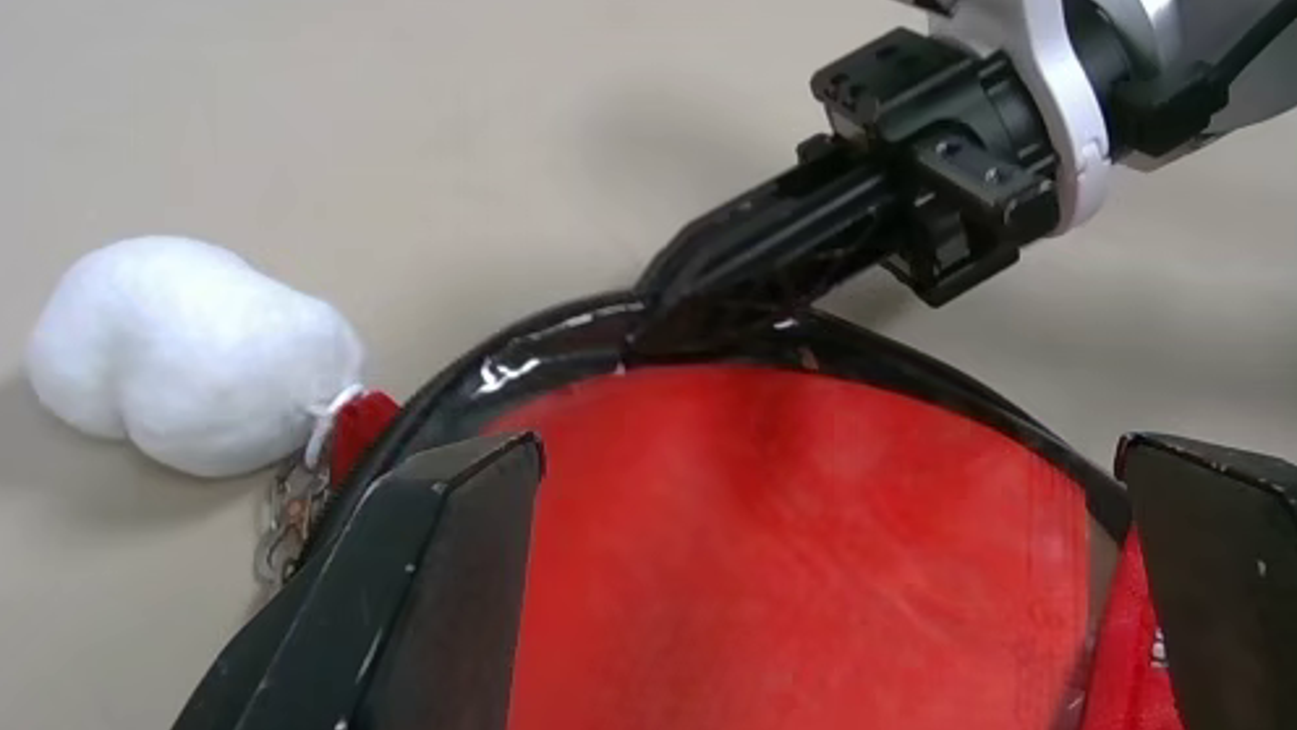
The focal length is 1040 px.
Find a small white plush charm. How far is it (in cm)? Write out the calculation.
Location: (171, 349)
Edge pixels: (56, 291), (321, 423)
Size in pixels = √((321 − 56)² + (423 − 291)²) = 296 px
Actual size ≈ 6.3 cm
Distance = focal length × actual size / size in pixels = 1040 × 6.3 / 296 = 22.1 cm
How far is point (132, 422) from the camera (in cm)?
22.6
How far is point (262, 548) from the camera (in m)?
0.233
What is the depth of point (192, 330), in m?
0.222
